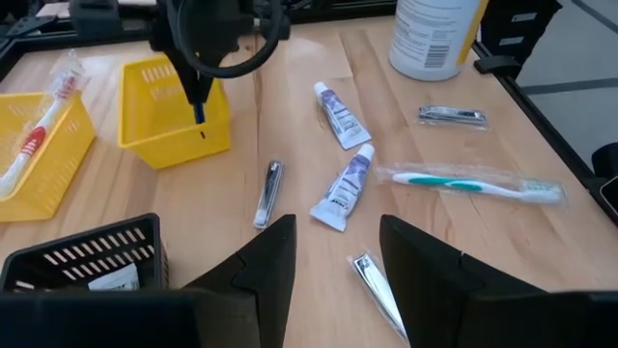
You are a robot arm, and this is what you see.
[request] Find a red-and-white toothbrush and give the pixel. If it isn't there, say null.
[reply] (31, 145)
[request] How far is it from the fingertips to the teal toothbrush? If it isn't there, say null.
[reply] Roughly 9.9 inches.
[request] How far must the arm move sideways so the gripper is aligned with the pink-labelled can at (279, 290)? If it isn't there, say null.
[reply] null
